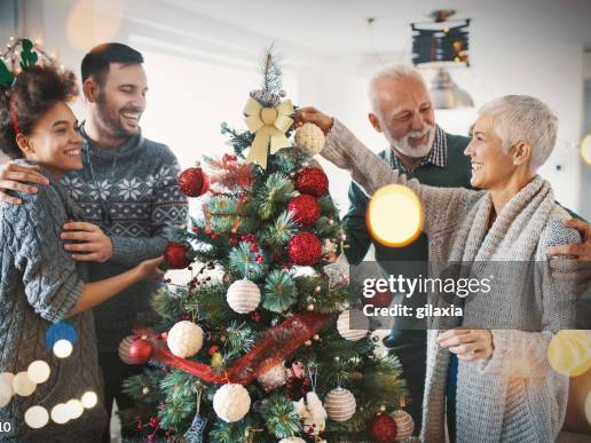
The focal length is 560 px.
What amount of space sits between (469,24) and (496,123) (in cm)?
36

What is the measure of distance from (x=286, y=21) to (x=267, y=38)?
0.28ft

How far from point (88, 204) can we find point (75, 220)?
25 cm

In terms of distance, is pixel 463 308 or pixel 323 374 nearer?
pixel 323 374

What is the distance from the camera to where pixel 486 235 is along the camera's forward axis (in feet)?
5.54

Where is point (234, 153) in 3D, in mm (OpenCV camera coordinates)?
(-165, -182, 1514)

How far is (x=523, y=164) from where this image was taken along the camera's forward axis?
163 centimetres

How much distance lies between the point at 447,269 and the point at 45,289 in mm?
1173

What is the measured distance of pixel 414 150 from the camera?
70.4 inches

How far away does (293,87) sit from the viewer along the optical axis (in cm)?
182

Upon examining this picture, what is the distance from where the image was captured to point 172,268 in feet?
5.04

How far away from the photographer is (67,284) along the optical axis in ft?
4.96

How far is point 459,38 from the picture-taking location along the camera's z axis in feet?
5.83

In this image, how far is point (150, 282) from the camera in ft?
6.31

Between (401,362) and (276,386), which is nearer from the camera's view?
(276,386)

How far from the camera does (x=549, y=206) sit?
1620 mm

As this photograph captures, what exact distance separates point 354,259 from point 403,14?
798 mm

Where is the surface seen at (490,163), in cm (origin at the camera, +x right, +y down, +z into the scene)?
(57, -17, 166)

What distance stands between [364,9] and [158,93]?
0.74 m

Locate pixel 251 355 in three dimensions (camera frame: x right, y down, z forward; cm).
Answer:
(-11, 34, 141)
